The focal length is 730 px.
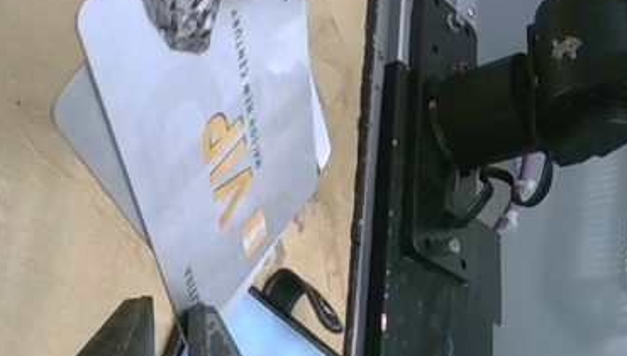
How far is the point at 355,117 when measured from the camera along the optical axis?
1.455ft

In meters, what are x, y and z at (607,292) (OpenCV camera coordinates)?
(0.251, 0.100, 0.670)

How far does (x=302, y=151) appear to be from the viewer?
162mm

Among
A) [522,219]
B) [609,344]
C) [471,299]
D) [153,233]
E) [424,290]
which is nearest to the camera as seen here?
[153,233]

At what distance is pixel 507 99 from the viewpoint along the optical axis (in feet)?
1.481

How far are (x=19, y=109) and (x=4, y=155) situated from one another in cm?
2.0

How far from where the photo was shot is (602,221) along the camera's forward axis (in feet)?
2.288

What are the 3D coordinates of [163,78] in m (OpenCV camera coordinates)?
(-0.023, -0.015, 0.111)

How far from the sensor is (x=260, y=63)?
13.5 cm

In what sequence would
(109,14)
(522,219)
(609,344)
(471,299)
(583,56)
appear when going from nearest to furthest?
(109,14), (583,56), (471,299), (522,219), (609,344)

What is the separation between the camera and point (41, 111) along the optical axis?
27.5 centimetres

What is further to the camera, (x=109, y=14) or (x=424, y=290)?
(x=424, y=290)

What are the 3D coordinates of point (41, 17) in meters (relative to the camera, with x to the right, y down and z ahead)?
(-0.111, -0.065, 0.285)

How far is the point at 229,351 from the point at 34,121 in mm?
194

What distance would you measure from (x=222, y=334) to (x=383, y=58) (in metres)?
0.382

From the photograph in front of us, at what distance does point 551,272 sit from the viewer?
594mm

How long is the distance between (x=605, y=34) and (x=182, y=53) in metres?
0.341

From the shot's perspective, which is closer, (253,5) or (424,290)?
(253,5)

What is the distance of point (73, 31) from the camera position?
29.6 cm

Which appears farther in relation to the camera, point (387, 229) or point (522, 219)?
point (522, 219)

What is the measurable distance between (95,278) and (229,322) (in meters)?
0.067

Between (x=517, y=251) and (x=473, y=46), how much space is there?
0.503 ft

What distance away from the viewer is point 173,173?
0.398 ft
